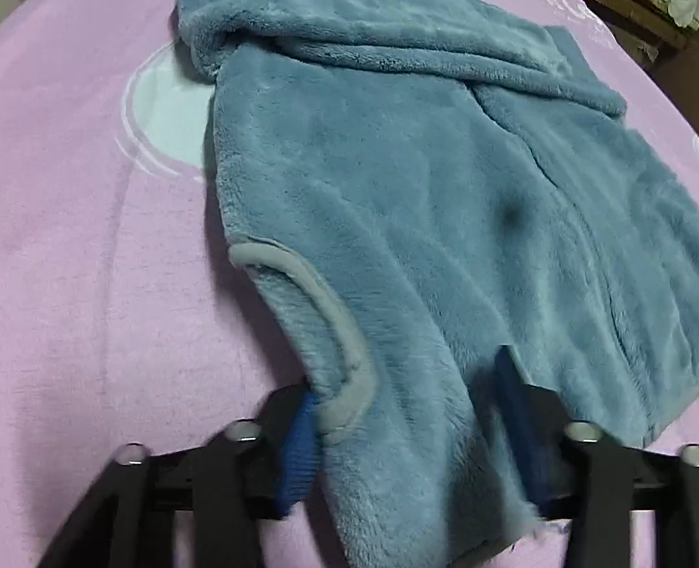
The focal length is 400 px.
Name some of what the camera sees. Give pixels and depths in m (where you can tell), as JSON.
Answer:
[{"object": "blue fleece hooded jacket", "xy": [413, 178], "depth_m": 0.155}, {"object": "lilac blanket", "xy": [59, 269]}, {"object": "grey-trimmed pocket", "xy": [342, 332], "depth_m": 0.108}]

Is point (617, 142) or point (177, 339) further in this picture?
point (617, 142)

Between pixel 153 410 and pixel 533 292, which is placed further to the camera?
pixel 533 292

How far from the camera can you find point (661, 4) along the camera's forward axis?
867 mm

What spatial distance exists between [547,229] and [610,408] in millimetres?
80

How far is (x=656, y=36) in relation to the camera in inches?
39.92

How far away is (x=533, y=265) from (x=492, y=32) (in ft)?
0.590

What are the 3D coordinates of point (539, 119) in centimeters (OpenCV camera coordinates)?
(11.4, -10.1, 20.8)

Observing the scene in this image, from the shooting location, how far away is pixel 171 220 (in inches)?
5.60

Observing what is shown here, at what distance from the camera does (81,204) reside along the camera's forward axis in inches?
5.32

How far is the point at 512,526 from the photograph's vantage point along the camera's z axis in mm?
95

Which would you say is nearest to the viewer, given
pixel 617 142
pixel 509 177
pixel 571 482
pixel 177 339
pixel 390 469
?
pixel 571 482

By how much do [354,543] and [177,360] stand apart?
3.00 inches

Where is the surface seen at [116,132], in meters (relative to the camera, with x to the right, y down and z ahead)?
(-0.115, -0.068, 0.156)

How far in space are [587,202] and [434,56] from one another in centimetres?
11.9

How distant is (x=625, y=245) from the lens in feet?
0.555

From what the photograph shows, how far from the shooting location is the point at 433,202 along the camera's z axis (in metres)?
0.152

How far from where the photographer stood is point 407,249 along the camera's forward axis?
0.439 feet
